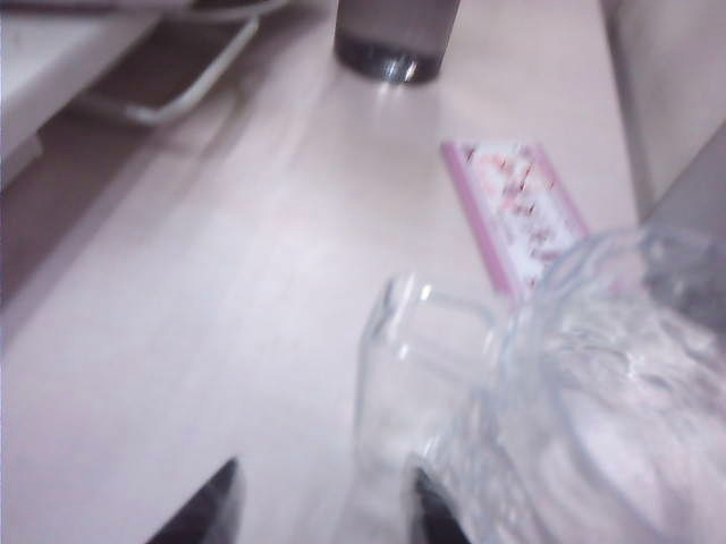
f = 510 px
> How far off is the dark bottle from the fingertips in each gripper direction?
21 mm to the right; 53 mm up; 261 mm forward
> L/R offset to the pink card from the tips?
83 mm to the right
> Tell me whether the jaws would still fall short of the pink card once pushed 100 mm along their axis. Write 1 for yes and 0 for no.
1
